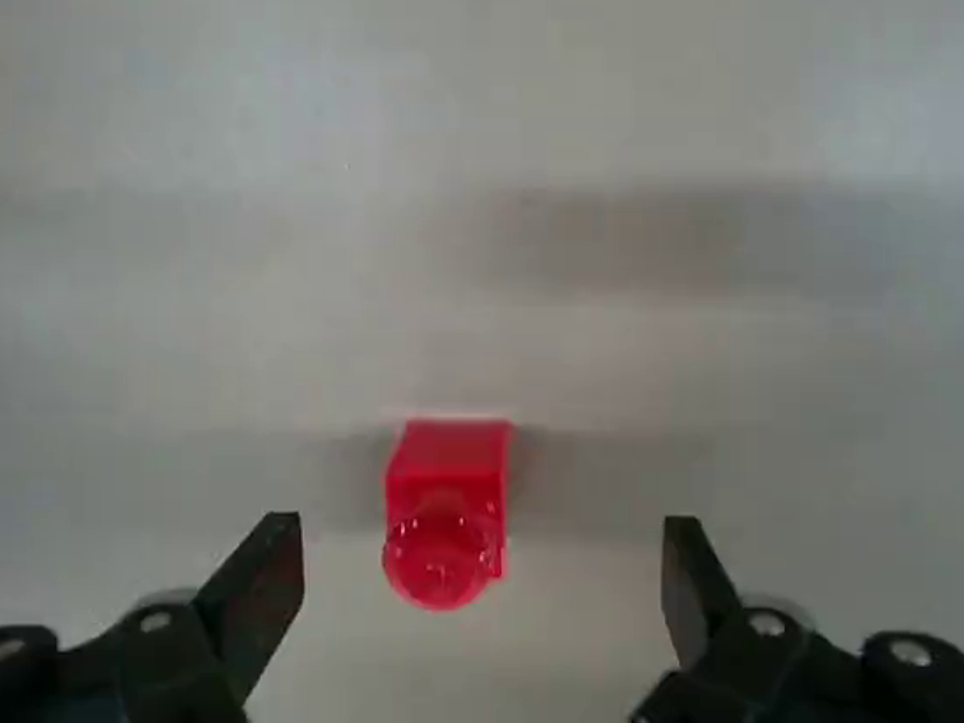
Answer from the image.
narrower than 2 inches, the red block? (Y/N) Y
